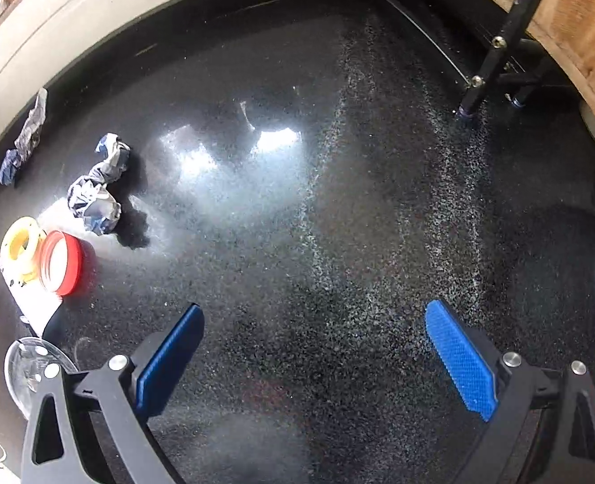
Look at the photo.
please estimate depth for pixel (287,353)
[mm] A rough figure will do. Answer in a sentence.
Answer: The distance between the lens and pixel (287,353) is 139 millimeters.
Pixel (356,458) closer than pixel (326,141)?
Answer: yep
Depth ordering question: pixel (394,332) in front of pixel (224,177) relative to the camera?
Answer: yep
